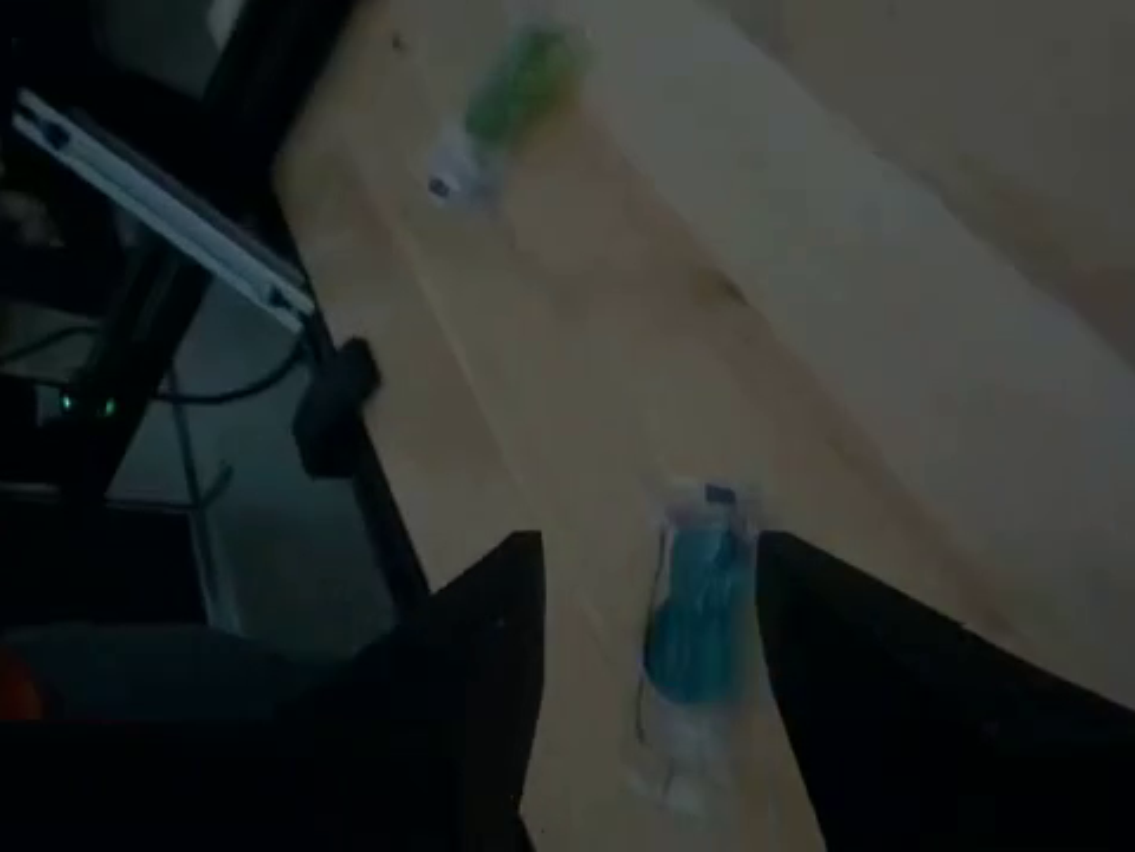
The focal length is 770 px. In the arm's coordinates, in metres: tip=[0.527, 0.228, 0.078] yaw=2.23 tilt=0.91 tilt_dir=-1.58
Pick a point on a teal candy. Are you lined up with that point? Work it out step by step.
Teal candy: at (691, 618)
Spot straight below the gripper: (895, 556)
Gap right in the picture ≈ -0.046 m
Gap up in the picture ≈ -0.015 m
Picture right, in the arm's axes = (cos(yaw), sin(yaw)) = (cos(2.23), sin(2.23)) = (-0.612, 0.790)
Picture up, in the arm's axes = (-sin(yaw), cos(yaw)) = (-0.790, -0.612)
Move = gap right · picture right + gap up · picture up = -0.046 · (-0.612, 0.790) + (-0.015) · (-0.790, -0.612) = (0.040, -0.027) m
New position = tip + move = (0.527, 0.228) + (0.040, -0.027) = (0.567, 0.201) m
Distance to move = √(0.040² + (-0.027)²) = 0.048 m
Lined up (within 0.02 m)? 0.048 ≥ 0.02, so no
